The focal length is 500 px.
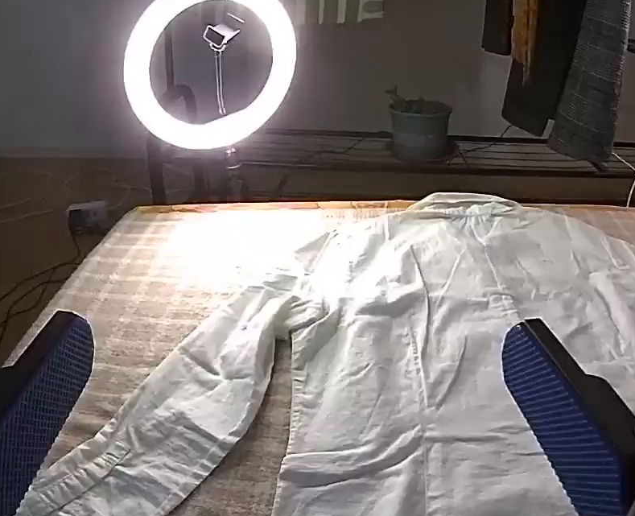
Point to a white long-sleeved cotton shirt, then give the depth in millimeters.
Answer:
[419, 394], 425 millimeters

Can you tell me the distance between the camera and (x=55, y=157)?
1776 millimetres

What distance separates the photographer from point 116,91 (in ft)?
5.368

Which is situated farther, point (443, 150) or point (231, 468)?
point (443, 150)

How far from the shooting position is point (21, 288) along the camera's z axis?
1.052m

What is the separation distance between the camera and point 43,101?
1.672 m

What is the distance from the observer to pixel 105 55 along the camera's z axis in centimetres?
156.0

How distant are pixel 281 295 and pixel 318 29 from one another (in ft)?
4.078

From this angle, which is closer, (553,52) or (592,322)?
(592,322)

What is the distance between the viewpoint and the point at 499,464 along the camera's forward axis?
0.353 metres

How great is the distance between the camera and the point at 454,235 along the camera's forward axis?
2.089 ft

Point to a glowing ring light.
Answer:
(208, 59)

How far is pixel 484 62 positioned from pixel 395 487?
1.519 meters

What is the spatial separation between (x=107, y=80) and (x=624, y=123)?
6.449 feet

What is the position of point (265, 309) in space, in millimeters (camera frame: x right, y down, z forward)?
(-56, 58, 546)

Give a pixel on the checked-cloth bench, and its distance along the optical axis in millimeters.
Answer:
(162,266), 633 millimeters

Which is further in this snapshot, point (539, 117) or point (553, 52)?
point (539, 117)

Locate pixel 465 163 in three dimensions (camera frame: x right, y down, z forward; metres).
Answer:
(0.353, -0.217, 1.124)

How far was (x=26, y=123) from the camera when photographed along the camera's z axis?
1726mm

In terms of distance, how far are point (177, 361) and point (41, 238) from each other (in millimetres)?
1024
